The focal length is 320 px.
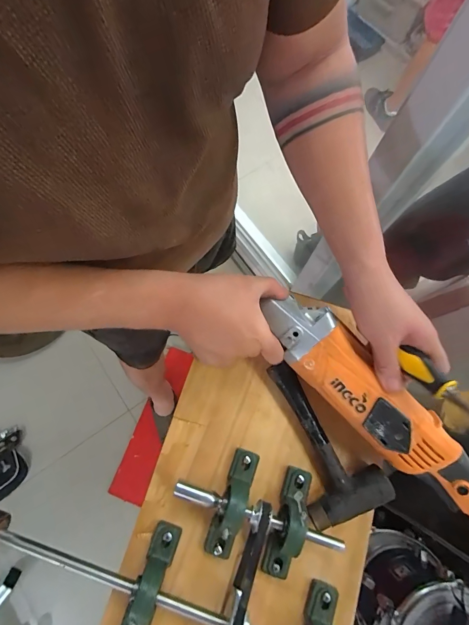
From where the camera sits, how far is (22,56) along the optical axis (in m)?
0.166

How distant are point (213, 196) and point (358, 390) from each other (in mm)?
283

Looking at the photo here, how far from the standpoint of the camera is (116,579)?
361 mm

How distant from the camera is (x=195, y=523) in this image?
1.331ft

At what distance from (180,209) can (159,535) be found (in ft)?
1.263

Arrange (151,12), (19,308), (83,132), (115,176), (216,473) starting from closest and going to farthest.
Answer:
(151,12) → (83,132) → (115,176) → (19,308) → (216,473)

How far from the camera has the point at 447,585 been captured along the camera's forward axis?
2.399 feet

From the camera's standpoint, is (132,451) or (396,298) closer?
(396,298)

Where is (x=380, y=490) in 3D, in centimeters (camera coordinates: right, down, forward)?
(17.7, 21.5, 39.1)

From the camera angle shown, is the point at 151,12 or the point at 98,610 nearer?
the point at 151,12

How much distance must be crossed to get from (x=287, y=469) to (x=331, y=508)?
66 mm

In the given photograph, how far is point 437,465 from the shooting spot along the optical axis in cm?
37.1

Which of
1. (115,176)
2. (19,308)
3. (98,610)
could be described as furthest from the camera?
(98,610)

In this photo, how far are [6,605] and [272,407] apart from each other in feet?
4.494

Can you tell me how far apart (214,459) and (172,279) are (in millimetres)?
249

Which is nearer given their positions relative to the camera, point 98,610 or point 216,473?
point 216,473

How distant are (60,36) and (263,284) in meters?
0.263

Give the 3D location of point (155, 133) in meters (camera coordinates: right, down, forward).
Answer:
(-0.060, -0.137, 0.246)

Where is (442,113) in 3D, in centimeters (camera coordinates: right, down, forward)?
(28.7, -27.5, 44.5)

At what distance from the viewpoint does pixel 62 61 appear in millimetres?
178

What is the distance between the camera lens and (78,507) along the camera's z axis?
3.794 ft

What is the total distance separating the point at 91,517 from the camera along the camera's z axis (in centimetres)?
116.8

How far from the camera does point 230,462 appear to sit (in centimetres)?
42.7
